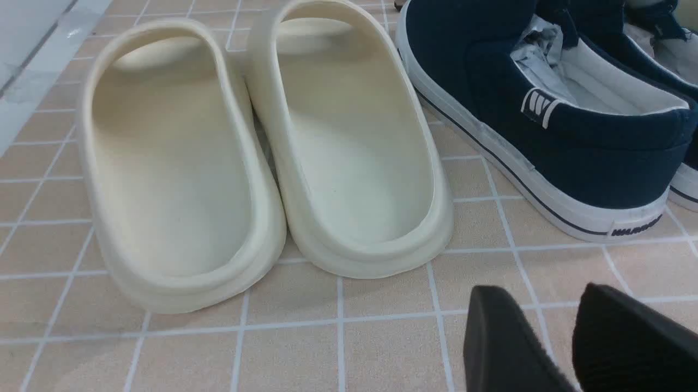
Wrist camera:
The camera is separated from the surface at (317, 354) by 23 cm.
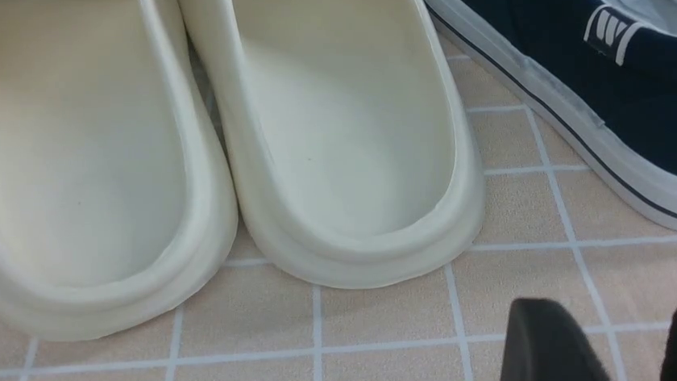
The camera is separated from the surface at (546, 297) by 25 cm.
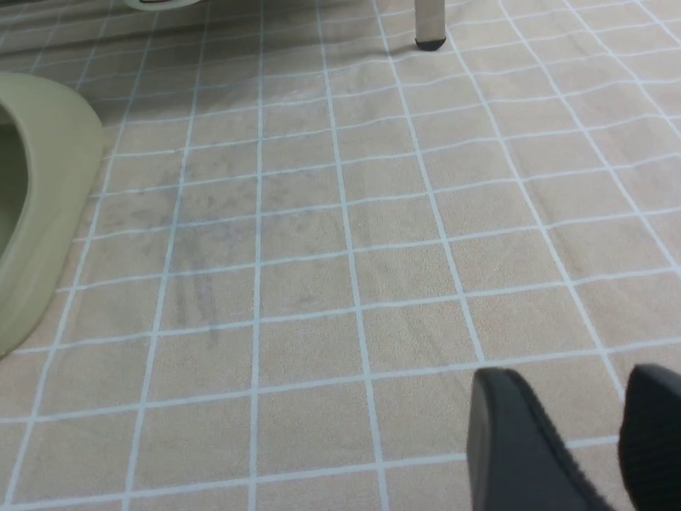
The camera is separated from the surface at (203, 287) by 34 cm.
